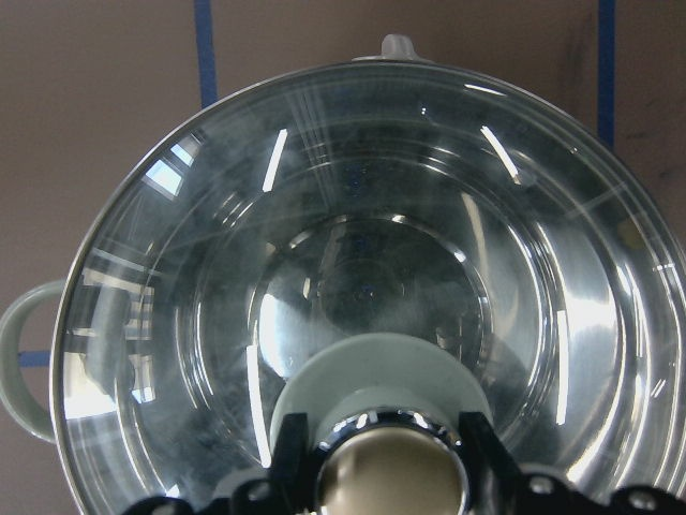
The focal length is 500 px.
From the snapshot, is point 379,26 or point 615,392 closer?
point 615,392

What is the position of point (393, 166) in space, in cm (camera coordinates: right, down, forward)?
(2.0, -4.0, 22.6)

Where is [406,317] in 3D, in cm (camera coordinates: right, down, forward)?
(3.1, 3.4, 26.9)

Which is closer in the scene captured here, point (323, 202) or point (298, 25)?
point (323, 202)

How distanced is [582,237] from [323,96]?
0.383ft

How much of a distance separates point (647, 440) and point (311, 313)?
0.158 metres

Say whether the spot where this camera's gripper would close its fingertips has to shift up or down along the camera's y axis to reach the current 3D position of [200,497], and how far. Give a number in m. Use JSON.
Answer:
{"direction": "down", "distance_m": 0.044}

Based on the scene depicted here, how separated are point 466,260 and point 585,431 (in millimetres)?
94

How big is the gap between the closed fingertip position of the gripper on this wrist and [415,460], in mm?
35

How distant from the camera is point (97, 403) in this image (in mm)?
191

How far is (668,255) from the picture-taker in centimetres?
17.6

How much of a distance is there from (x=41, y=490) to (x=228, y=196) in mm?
270

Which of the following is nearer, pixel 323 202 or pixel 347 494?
pixel 347 494

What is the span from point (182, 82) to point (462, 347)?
225 millimetres

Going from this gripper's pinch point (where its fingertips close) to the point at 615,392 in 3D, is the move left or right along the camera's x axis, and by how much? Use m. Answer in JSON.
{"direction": "right", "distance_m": 0.098}

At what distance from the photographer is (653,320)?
0.186 metres

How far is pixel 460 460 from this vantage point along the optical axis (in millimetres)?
130

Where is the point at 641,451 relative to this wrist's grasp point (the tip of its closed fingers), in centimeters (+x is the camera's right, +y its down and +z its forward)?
(10.3, 1.7, 3.2)

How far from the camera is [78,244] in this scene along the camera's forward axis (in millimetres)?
311

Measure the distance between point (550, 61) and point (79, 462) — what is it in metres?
0.315

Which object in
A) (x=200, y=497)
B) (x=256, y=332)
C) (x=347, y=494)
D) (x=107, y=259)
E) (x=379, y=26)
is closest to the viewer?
(x=347, y=494)

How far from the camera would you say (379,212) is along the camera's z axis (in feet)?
0.828

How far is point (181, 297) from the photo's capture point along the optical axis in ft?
0.720

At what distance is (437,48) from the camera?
0.296 meters

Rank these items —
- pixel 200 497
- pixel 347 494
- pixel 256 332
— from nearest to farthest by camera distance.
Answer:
pixel 347 494 < pixel 200 497 < pixel 256 332

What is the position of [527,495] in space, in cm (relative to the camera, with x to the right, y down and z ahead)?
(3.8, 5.2, 10.6)

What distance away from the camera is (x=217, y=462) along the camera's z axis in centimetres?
22.2
